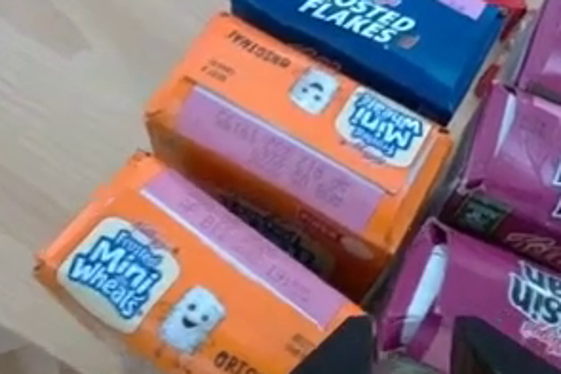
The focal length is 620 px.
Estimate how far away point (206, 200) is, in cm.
14.9
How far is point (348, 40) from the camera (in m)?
0.171
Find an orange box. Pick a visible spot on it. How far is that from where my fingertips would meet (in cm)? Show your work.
Where the fingertips would meet: pixel (416, 345), depth ~ 10.9 cm
Orange box: pixel (320, 158), depth ~ 15.5 cm
Forward = object depth - fingertip depth = 15.5 - 10.9 = 4.6 cm
Right of the fingertips ~ -2.0 cm
Down from the fingertips ~ -3.9 cm
Straight-line distance = sqrt(forward**2 + right**2 + down**2) = sqrt(4.6**2 + (-2.0)**2 + (-3.9)**2) = 6.4 cm
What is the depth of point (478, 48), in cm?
17.9
